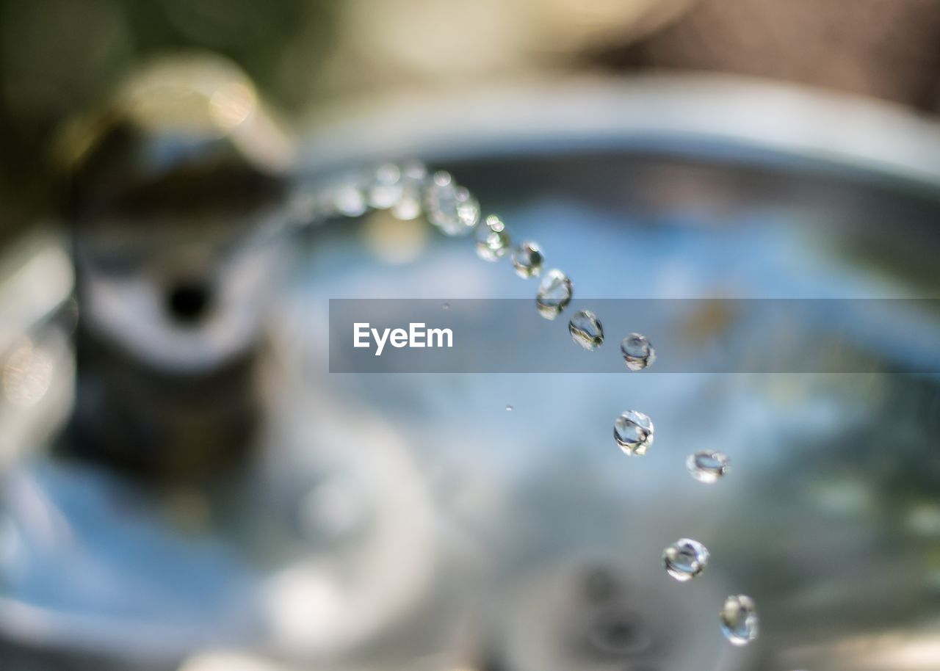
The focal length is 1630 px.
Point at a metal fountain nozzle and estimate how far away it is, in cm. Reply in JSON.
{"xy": [172, 264], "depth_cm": 21.7}
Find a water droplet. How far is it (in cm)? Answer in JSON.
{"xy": [450, 205], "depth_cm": 24.7}
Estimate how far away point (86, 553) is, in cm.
21.9
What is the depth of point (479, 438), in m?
0.237
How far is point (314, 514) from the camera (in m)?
0.226
